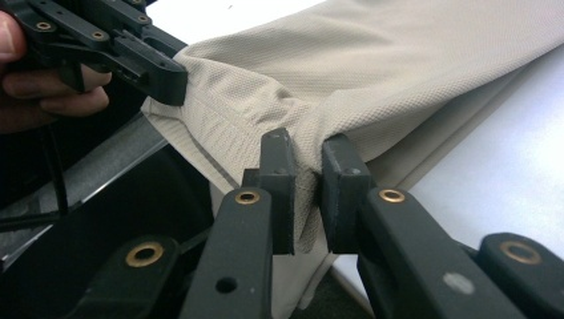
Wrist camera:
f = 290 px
Subtracting the depth of the surface at (331,254) from that of the surface at (20,265) gives 18.1 cm.
Compared with the surface at (355,294), the surface at (189,95) is farther from the lens by 2.1 cm.
Of the surface at (439,227) and the surface at (76,286), the lower depth value goes to the surface at (439,227).
The distance between the lens and the surface at (318,303) is 13.3 cm.
